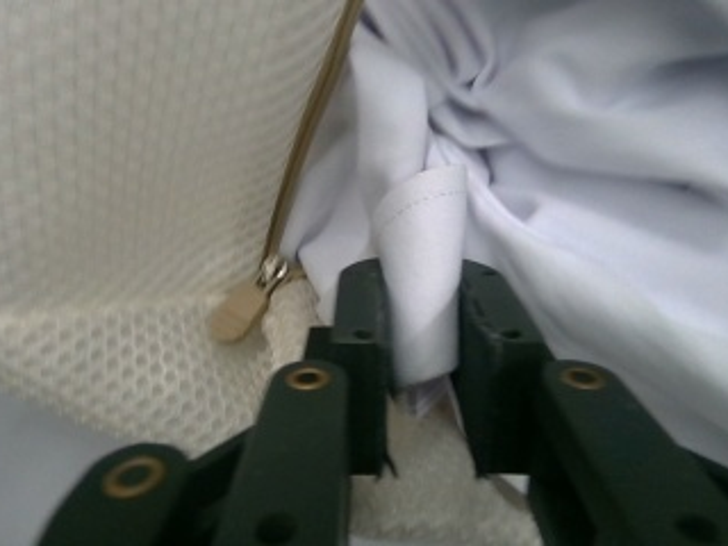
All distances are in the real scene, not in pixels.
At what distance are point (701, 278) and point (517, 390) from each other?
59 mm

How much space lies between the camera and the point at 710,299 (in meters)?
0.10

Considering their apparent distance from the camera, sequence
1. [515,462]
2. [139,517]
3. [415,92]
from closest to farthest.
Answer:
[139,517] → [515,462] → [415,92]

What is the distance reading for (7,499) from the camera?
123 mm

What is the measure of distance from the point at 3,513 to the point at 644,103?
0.18m

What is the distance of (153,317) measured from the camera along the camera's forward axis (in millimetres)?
102

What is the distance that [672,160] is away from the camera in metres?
0.10

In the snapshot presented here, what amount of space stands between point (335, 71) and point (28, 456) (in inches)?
4.85

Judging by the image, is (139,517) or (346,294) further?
(346,294)

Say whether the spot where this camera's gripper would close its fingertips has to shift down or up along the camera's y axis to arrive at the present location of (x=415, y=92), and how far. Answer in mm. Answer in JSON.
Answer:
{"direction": "up", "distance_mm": 42}

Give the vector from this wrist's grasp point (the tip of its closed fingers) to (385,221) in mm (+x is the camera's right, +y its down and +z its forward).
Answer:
(-6, -17, -25)

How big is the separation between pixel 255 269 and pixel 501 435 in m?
0.07

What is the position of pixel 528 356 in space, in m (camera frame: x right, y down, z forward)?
(0.024, 0.012, 0.071)

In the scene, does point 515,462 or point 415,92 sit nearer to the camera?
point 515,462

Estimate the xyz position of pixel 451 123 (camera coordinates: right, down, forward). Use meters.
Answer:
(0.019, -0.032, 0.106)

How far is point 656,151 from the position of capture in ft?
0.33

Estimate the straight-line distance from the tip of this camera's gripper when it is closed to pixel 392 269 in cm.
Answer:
2.8

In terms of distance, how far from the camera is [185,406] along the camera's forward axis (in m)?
0.10

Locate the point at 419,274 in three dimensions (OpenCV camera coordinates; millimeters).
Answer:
(10, 0, 86)

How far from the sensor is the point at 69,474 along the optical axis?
0.13m

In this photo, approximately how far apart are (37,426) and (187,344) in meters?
0.06

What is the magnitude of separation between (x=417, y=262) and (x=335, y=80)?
4.2 cm

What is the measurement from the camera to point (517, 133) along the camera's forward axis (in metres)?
0.11

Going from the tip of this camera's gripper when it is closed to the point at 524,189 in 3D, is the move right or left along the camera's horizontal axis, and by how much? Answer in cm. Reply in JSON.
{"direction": "right", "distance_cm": 2.6}

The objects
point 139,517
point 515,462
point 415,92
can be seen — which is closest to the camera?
point 139,517

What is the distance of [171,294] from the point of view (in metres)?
0.10
